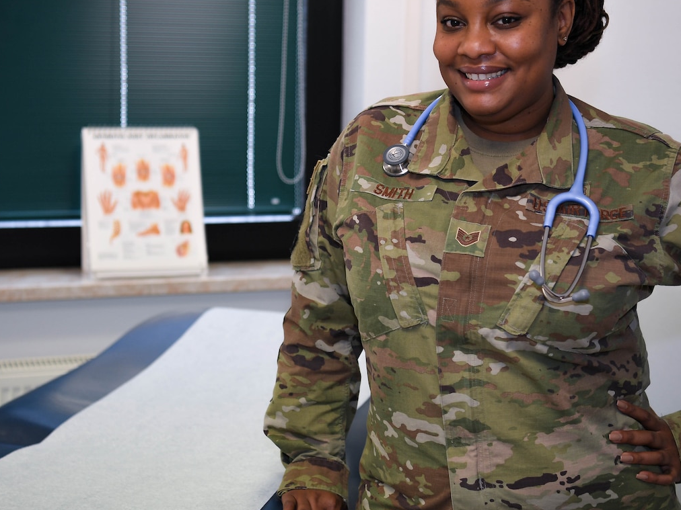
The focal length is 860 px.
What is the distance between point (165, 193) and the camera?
8.64 ft

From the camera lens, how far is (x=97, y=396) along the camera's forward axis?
1.86 meters

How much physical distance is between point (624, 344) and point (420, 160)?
0.35 m

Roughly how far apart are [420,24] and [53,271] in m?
1.34

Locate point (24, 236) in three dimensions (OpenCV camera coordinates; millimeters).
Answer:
(-965, -56, 2641)

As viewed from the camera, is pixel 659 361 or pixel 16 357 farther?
pixel 16 357

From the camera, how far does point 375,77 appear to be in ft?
8.42

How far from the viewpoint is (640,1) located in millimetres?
2078

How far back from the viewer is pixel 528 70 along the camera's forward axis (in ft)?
3.45

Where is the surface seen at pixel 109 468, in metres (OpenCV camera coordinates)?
(-0.40, 0.37, 1.49)

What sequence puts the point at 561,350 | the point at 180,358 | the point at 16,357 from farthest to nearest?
the point at 16,357 > the point at 180,358 > the point at 561,350

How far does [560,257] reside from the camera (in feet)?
3.45

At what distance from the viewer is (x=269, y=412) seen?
1.26 metres

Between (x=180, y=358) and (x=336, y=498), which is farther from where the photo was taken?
(x=180, y=358)

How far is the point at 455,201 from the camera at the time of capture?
3.62ft

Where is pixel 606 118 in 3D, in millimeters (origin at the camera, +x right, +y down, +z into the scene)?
(355, -182, 1134)

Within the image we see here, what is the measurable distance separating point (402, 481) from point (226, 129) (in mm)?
1845

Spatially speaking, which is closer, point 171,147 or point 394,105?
point 394,105

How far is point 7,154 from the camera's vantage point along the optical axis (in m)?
2.60

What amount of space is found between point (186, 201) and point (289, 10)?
0.70 meters

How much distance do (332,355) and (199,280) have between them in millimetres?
1426

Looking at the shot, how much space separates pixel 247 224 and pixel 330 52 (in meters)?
0.63

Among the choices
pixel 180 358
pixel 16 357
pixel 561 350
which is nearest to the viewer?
pixel 561 350
